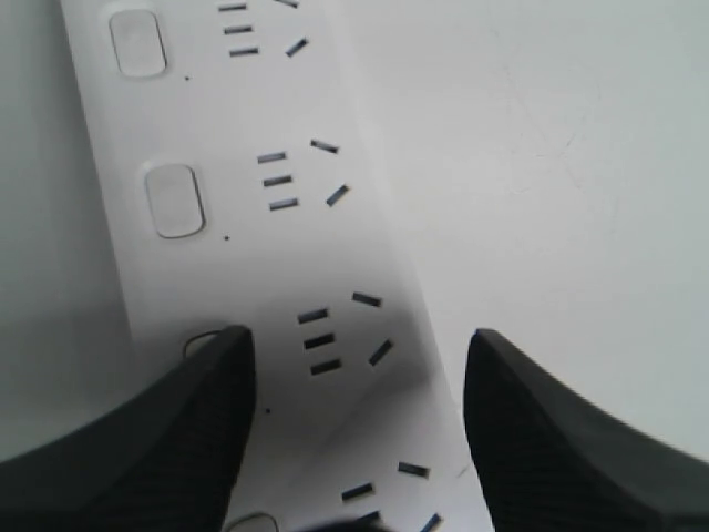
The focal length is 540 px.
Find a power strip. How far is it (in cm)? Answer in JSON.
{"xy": [249, 213], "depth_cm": 13.3}
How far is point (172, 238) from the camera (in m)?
0.13
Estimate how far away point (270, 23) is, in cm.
14.3
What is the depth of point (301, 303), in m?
0.13
